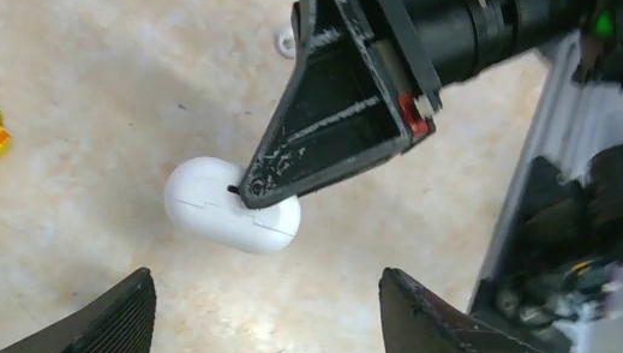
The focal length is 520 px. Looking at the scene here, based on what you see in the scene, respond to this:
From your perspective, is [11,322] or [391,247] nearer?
[11,322]

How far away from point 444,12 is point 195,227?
0.521 feet

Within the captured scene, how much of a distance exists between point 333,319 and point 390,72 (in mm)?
223

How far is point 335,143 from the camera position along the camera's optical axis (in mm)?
248

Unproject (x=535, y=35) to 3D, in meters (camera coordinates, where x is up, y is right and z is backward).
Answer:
(0.071, 0.113, -0.278)

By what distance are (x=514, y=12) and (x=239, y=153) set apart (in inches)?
8.93

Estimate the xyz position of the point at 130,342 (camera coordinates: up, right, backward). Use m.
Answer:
(-0.038, -0.041, -0.113)

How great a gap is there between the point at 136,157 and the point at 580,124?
535 mm

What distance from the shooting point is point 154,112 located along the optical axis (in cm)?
39.7

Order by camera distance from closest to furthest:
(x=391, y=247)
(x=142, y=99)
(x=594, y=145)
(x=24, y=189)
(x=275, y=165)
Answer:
(x=275, y=165)
(x=24, y=189)
(x=142, y=99)
(x=391, y=247)
(x=594, y=145)

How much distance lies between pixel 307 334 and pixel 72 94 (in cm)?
24.9

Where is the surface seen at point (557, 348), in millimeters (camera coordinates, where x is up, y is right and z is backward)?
(-162, 230, -493)

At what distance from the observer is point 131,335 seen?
11.4cm

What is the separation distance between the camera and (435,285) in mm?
464

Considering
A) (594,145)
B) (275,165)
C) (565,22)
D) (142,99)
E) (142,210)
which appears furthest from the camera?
(594,145)

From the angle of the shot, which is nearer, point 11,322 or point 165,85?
point 11,322

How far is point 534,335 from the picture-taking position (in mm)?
488

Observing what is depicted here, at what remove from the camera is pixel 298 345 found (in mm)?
380

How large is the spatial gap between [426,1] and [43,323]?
286mm

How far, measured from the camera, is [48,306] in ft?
1.014

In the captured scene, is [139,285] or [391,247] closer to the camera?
[139,285]

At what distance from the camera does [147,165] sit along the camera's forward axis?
0.377 metres

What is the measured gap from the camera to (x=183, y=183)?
244 millimetres
